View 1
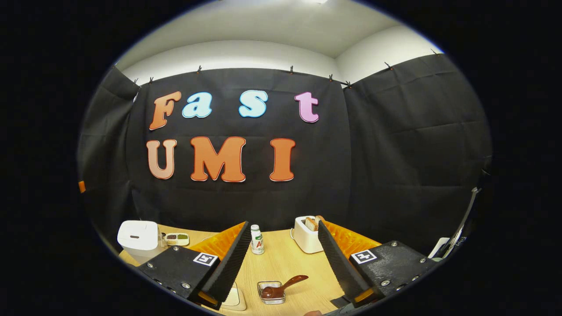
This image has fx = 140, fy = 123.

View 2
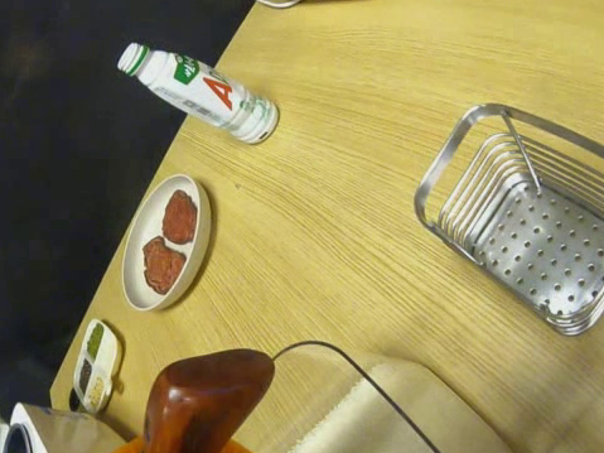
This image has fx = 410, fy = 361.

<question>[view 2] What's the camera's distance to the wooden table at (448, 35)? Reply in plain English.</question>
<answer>Depth: 0.319 metres.</answer>
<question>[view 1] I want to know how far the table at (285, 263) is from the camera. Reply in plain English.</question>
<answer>It's roughly 0.441 metres from the lens.</answer>
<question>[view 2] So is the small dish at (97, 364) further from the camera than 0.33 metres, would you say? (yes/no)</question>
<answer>Yes.</answer>
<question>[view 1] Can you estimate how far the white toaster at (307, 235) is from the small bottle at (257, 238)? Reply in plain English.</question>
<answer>My estimate is 0.215 metres.</answer>
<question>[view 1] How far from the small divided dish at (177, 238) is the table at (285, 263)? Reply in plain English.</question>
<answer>0.616 metres or so.</answer>
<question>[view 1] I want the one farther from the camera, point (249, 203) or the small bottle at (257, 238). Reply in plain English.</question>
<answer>Point (249, 203), it's more distant.</answer>
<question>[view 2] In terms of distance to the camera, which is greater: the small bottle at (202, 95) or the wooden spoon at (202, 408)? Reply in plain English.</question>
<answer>That would be the small bottle.</answer>
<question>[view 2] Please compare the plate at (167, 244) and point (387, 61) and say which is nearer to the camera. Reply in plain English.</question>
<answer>Point (387, 61) is in front.</answer>
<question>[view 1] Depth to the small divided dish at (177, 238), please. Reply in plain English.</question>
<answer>Somewhere near 0.507 metres.</answer>
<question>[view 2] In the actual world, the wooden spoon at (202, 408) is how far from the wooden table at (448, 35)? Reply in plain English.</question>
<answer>I'd say 0.378 metres.</answer>
